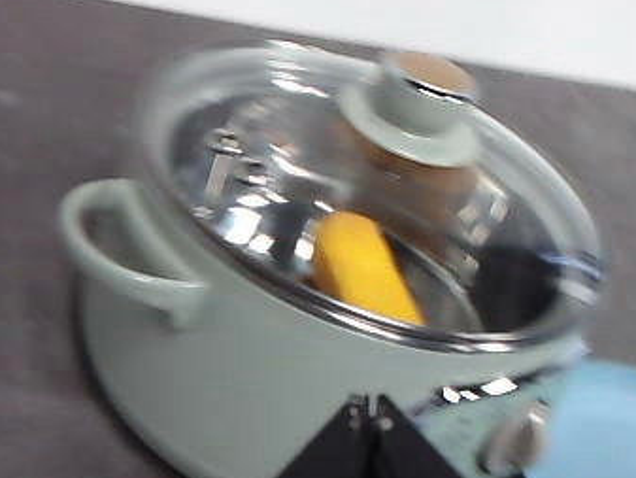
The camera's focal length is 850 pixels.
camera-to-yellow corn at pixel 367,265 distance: 45.6cm.
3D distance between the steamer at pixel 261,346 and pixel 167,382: 5.6cm.
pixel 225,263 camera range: 33.1cm.
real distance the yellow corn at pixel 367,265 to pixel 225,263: 14.0cm.
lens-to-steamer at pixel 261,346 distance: 33.3cm.
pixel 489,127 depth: 49.8cm.
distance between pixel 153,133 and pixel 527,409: 20.1cm.
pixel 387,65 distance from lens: 38.5cm.
